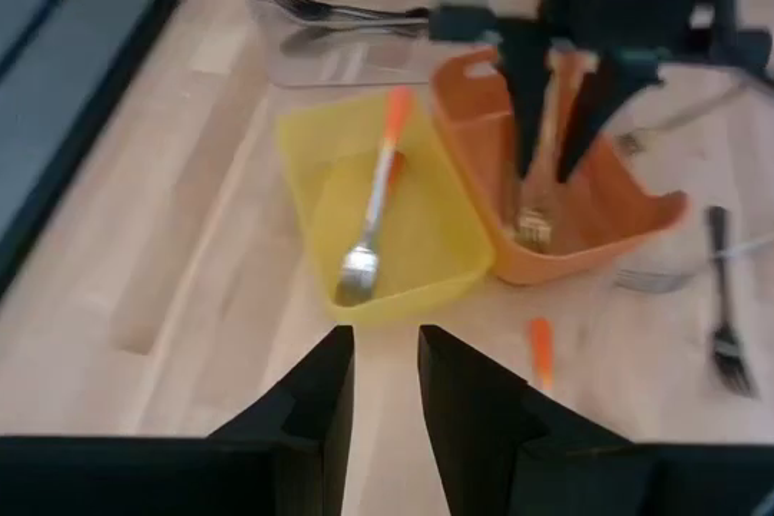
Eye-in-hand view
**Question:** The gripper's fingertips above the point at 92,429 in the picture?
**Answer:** Yes.

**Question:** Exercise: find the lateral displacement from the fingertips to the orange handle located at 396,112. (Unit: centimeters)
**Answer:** It's 3.6 centimeters right.

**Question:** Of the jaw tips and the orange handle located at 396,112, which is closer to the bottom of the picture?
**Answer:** The jaw tips are closer to the bottom edge than the orange handle located at 396,112.

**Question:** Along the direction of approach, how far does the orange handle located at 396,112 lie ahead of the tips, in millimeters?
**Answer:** About 319 millimeters along the axis.

